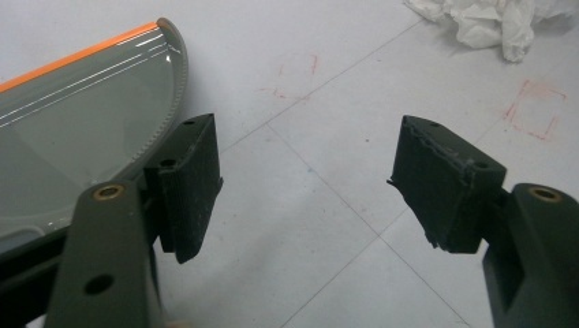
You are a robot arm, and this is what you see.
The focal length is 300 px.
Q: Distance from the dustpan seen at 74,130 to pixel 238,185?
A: 11.5 cm
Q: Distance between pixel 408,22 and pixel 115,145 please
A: 22.7 cm
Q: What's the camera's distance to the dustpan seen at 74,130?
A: 18.7 cm
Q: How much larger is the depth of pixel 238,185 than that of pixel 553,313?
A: 11.5 cm
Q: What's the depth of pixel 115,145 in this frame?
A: 18.1 cm
